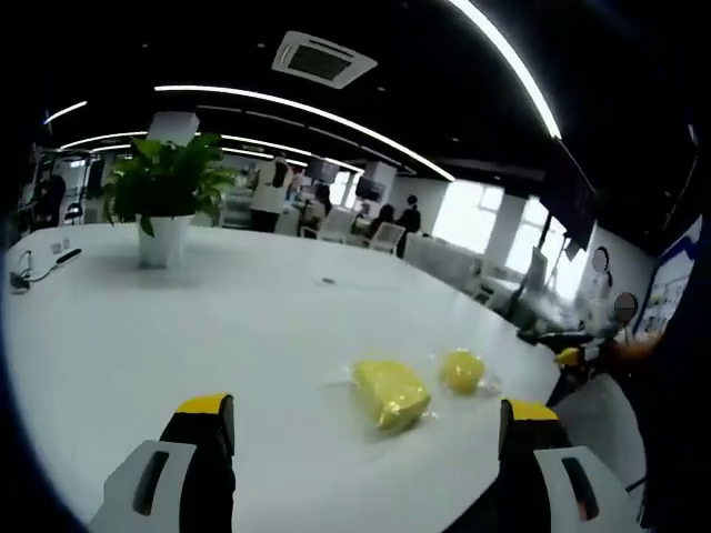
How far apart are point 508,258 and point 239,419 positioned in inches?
182.27

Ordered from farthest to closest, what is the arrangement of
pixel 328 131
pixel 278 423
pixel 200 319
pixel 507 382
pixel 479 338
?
pixel 328 131
pixel 479 338
pixel 507 382
pixel 200 319
pixel 278 423

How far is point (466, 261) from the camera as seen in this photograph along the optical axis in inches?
45.68

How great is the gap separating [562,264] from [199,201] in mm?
4398

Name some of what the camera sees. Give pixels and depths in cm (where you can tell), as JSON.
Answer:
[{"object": "round block", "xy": [461, 370], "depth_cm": 34.6}, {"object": "rectangular block", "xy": [388, 392], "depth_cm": 25.5}, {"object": "potted plant", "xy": [168, 195]}, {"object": "white table", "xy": [168, 333], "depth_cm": 24.4}]

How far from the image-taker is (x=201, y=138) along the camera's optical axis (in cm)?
33.5

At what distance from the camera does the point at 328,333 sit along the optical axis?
409mm

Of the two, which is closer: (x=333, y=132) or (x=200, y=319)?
(x=200, y=319)

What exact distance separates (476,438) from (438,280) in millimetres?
942

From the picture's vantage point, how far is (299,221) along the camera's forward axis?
300.7 cm

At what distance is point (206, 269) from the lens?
18.50 inches

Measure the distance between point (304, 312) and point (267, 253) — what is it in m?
0.38

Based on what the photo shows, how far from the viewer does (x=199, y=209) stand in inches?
16.93

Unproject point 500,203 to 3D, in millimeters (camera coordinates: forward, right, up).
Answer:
(3943, 2663, 1685)

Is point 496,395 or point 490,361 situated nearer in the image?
point 496,395

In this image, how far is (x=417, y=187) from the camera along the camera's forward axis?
215.86 inches

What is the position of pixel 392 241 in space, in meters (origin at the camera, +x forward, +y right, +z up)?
(3.208, 0.351, 0.643)

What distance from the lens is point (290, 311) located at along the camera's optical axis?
43.6cm
